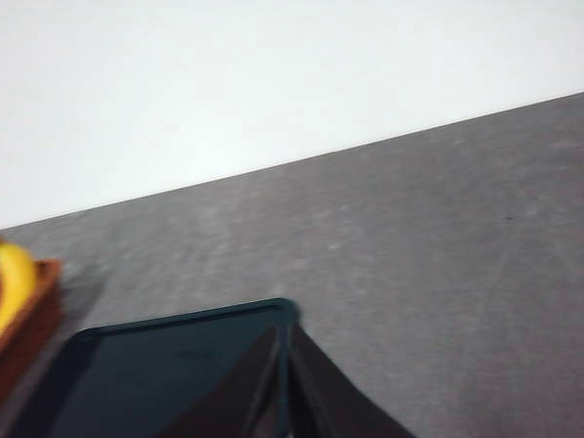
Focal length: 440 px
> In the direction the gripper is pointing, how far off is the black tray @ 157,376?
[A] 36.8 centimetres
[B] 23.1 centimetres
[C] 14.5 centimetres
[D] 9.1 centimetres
[B]
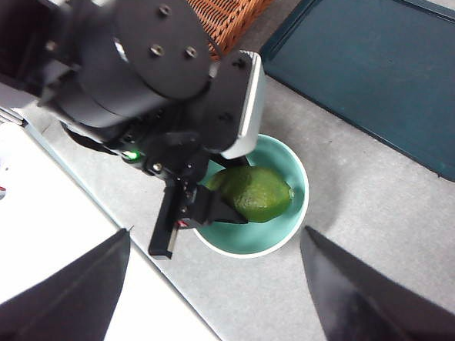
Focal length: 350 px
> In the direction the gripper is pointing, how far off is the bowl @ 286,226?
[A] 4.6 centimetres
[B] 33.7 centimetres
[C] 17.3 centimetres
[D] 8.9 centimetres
[C]
